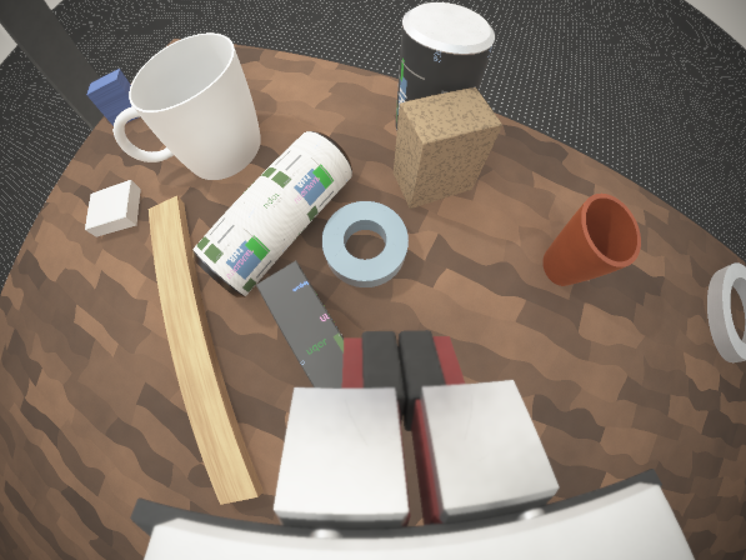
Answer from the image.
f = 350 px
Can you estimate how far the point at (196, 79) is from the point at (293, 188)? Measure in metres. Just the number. 0.161
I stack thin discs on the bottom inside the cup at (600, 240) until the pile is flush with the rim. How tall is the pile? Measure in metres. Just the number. 0.077
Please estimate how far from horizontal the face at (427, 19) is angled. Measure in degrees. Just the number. 0
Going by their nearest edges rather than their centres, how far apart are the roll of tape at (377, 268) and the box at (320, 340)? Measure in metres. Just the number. 0.019
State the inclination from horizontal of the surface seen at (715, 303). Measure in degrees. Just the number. 90
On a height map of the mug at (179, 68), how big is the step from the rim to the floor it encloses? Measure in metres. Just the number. 0.104
